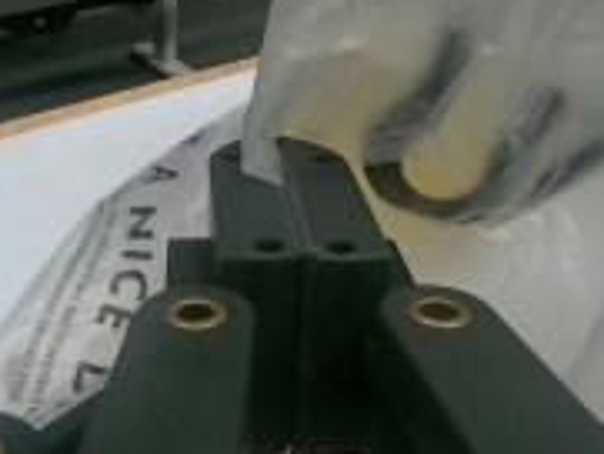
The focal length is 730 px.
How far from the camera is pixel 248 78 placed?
560 mm

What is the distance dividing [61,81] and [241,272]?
2004 mm

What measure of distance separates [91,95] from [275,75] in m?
1.885

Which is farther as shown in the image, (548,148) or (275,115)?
(548,148)

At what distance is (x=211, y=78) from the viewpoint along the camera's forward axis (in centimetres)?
56.2

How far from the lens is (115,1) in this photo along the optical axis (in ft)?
7.479

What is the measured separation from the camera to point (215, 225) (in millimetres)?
96

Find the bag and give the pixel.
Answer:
[582, 35]

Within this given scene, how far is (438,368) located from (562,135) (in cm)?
10.3

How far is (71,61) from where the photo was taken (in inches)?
80.37

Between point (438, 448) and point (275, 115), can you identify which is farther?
point (275, 115)

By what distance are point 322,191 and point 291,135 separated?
3.2 cm

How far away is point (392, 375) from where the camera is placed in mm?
74

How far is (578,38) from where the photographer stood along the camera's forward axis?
15.0 centimetres

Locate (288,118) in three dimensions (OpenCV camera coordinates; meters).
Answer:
(-0.003, -0.020, 0.133)

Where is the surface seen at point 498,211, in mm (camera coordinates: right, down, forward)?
(42, -3, 162)

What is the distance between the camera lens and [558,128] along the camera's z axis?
0.157m

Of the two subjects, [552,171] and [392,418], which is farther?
[552,171]
